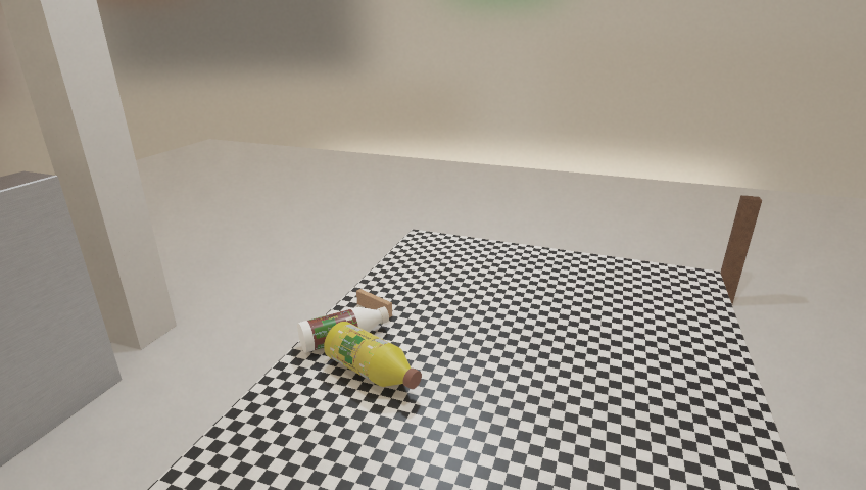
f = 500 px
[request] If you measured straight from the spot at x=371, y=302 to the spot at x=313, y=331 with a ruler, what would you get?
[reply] 16.8 cm
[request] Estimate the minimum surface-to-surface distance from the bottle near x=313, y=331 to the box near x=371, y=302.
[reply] 1.7 cm
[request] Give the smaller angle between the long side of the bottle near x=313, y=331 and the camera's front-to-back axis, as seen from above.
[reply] 61°
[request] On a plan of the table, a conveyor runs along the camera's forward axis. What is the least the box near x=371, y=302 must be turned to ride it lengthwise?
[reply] 52°
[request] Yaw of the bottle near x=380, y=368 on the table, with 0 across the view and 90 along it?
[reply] 38°
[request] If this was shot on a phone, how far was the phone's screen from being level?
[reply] 66°
